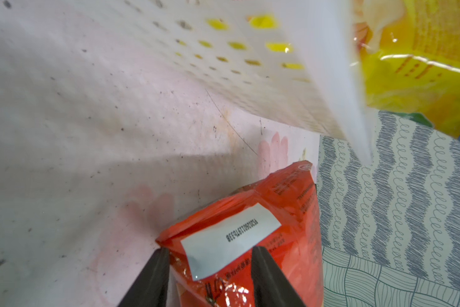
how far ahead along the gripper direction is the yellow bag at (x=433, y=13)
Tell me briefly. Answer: 6.0 cm along the approach axis.
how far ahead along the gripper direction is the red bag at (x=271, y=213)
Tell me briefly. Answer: 4.1 cm along the approach axis.
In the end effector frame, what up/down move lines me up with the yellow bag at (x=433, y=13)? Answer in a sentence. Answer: Go 9.4 cm up.
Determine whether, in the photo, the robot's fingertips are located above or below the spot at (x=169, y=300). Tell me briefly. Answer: The robot's fingertips appear above the spot at (x=169, y=300) in the photo.
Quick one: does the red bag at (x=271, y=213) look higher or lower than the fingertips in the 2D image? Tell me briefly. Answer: The red bag at (x=271, y=213) is higher in the 2D image.
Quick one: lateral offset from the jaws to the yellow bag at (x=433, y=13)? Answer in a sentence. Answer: That's 11.4 cm to the right.
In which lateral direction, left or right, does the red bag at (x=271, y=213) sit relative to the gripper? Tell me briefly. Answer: Right, judging by the image.
